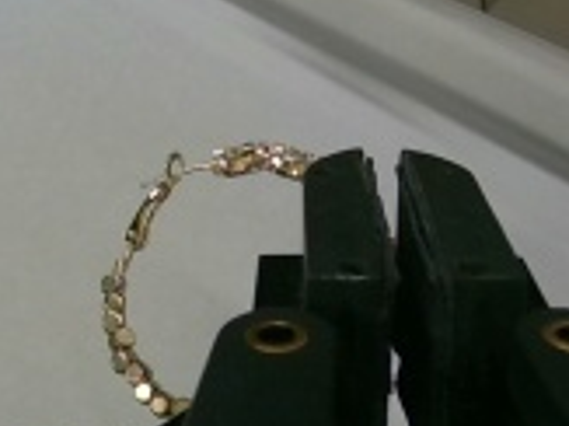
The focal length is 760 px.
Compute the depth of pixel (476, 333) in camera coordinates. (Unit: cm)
7 centimetres
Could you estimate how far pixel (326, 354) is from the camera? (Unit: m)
0.07 metres
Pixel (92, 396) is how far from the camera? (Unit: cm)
19 centimetres
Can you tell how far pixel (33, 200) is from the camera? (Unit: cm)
22 centimetres
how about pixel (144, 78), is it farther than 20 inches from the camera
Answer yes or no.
No
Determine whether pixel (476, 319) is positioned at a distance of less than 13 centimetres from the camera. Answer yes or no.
Yes
